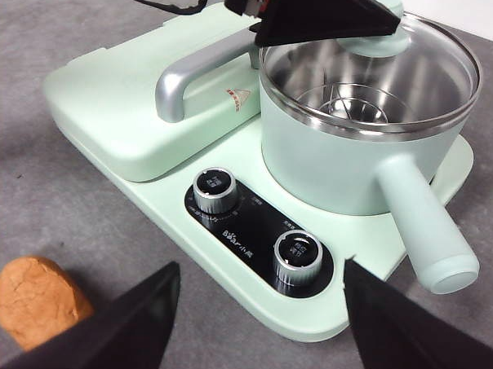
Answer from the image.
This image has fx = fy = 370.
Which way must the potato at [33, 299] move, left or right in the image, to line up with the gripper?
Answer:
right
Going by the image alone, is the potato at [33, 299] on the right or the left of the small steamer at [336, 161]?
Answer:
left
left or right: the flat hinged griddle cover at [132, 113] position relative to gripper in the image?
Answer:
left
